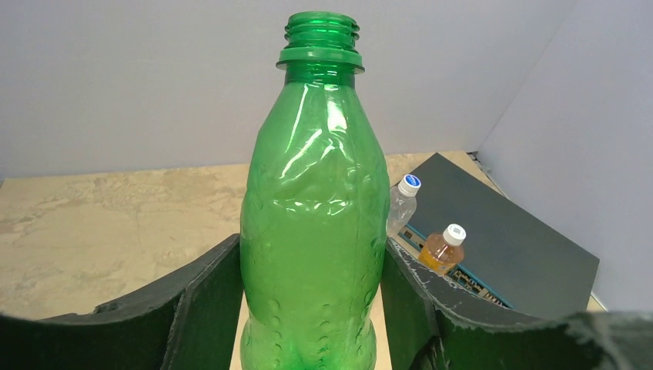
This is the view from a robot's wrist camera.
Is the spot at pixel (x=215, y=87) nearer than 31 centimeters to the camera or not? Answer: No
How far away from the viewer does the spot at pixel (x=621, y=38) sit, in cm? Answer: 67.9
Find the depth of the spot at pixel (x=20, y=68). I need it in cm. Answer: 50.7
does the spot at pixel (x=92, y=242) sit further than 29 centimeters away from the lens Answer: Yes
